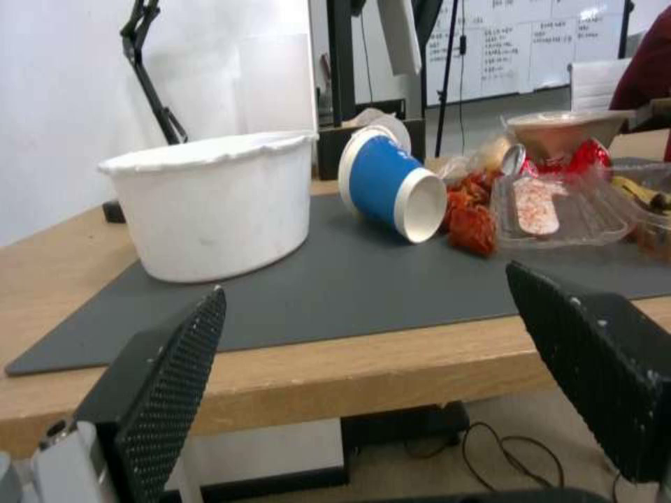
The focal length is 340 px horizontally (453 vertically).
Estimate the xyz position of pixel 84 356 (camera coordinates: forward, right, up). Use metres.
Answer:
(0.237, -0.176, -0.052)

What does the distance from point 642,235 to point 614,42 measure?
3090 mm

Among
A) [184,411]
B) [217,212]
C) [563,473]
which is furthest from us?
[563,473]

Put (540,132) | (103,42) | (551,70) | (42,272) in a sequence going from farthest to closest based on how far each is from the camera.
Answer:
(551,70) > (103,42) > (540,132) > (42,272)

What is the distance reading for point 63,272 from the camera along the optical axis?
39.8cm

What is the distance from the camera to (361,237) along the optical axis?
38.3 cm

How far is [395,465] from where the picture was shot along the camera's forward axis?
1.078 m

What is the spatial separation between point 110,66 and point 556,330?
907mm

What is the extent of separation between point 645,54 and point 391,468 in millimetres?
1812

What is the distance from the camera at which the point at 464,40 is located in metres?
2.393

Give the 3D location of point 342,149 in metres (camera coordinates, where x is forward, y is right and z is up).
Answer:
(0.689, 0.015, 0.164)

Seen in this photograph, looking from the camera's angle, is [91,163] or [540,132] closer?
[540,132]

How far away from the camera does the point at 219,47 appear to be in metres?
0.737

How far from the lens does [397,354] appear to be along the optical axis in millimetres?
205

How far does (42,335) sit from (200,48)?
1.984 ft

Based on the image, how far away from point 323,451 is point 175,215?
868 mm

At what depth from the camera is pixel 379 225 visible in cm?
40.7

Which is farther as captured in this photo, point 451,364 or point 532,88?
point 532,88

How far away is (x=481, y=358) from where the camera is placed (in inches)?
7.70

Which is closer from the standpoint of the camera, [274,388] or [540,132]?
[274,388]

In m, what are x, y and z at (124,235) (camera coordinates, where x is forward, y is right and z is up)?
(0.504, -0.313, 0.025)

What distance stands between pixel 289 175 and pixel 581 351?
0.886 ft

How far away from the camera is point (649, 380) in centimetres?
6.8
